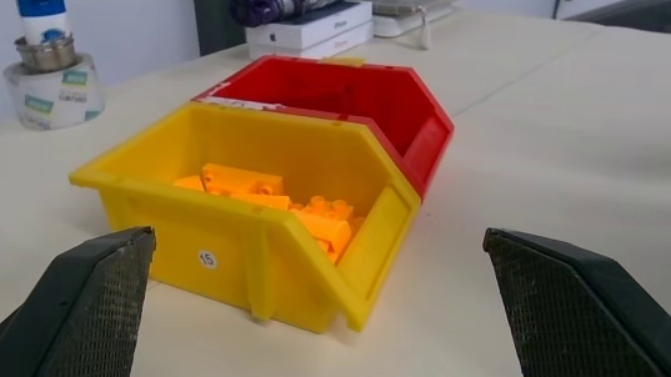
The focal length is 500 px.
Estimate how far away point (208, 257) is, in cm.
26.6
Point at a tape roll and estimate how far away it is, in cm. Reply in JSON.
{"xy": [54, 96], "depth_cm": 51.6}
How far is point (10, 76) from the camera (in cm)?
51.4
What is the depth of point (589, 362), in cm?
7.0
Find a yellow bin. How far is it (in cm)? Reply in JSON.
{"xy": [249, 237], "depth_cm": 24.0}
